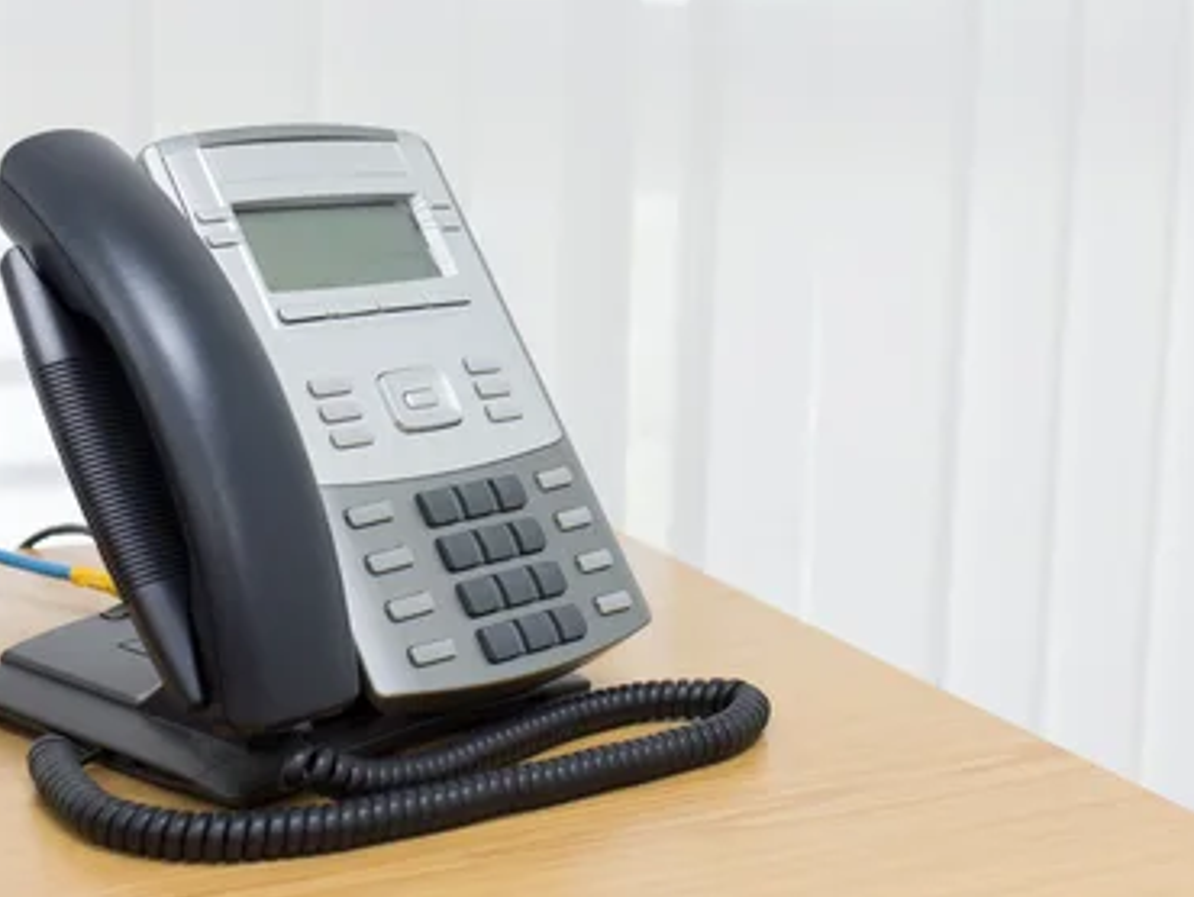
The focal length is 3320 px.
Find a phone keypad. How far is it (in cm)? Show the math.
Pixel: (488, 579)
Opposite edges: (353, 582), (621, 566)
Apparent size = sqrt((621 - 353)^2 + (582 - 566)^2) = 268 px
Actual size ≈ 8.7 cm
Depth = focal length * actual size / apparent size = 3320 * 8.7 / 268 = 107.8 cm
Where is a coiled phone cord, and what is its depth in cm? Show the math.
Pixel: (424, 776)
Opposite edges: (56, 814), (766, 724)
Apparent size = sqrt((766 - 56)^2 + (814 - 724)^2) = 716 px
Actual size ≈ 21.7 cm
Depth = focal length * actual size / apparent size = 3320 * 21.7 / 716 = 100.6 cm
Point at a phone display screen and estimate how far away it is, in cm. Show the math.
Pixel: (337, 246)
Opposite edges: (246, 243), (430, 250)
Apparent size = sqrt((430 - 246)^2 + (250 - 243)^2) = 184 px
Actual size ≈ 6.2 cm
Depth = focal length * actual size / apparent size = 3320 * 6.2 / 184 = 111.9 cm
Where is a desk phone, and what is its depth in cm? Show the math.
Pixel: (311, 495)
Opposite edges: (91, 133), (472, 817)
Apparent size = sqrt((472 - 91)^2 + (817 - 133)^2) = 783 px
Actual size ≈ 24.6 cm
Depth = focal length * actual size / apparent size = 3320 * 24.6 / 783 = 104.3 cm
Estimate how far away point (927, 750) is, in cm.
107.5
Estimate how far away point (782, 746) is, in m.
1.08
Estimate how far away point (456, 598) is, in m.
1.06
